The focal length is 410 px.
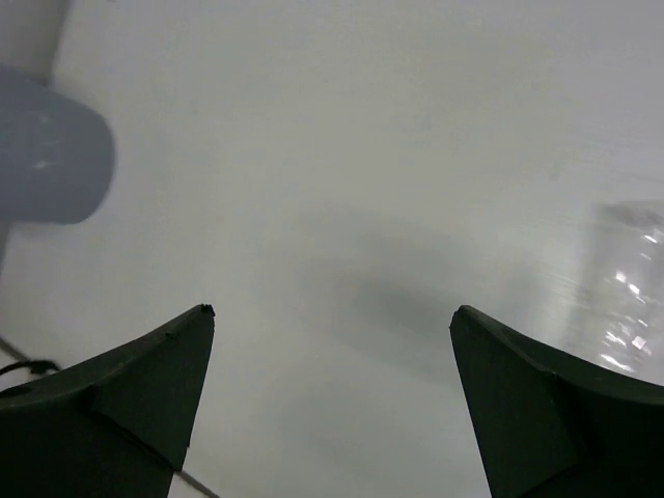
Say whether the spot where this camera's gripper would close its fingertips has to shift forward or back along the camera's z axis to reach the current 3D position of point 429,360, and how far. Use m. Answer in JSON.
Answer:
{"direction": "forward", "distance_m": 0.271}

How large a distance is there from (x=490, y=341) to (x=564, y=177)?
0.333 meters

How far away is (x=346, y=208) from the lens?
0.468m

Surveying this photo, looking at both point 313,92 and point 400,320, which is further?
point 313,92

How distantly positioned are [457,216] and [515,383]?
338 mm

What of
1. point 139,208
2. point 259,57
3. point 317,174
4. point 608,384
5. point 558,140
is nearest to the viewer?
point 608,384

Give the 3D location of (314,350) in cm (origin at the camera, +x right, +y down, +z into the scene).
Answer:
(-2.9, 11.1, 47.3)

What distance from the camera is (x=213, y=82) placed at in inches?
22.03

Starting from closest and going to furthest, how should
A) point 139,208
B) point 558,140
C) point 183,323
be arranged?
point 183,323 → point 558,140 → point 139,208

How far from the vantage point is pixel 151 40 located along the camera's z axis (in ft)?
2.016

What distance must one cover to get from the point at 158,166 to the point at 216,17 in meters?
0.225

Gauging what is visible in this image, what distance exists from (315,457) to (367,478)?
64mm

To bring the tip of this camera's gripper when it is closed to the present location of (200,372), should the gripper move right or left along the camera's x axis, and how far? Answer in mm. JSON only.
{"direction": "left", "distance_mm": 43}

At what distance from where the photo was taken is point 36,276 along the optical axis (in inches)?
27.09

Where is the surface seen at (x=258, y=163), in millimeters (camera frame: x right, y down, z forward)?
(-103, -116, 520)

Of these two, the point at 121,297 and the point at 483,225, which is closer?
the point at 483,225

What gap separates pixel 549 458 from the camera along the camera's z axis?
0.081 metres

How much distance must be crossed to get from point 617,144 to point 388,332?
28.1 cm

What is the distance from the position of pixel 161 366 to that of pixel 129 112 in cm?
64.1

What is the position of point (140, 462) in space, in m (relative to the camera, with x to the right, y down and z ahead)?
(-0.046, 0.048, 0.093)

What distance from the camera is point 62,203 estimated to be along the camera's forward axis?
1.933ft

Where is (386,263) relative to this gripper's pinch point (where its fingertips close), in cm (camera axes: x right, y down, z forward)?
(5.4, -1.2, 29.6)

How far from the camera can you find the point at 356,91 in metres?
0.472

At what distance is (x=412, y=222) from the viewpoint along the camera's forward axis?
1.431 ft

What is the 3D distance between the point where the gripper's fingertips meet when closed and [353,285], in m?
0.310

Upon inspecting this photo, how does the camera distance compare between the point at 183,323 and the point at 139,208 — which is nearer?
the point at 183,323

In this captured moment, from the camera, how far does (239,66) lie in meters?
0.543
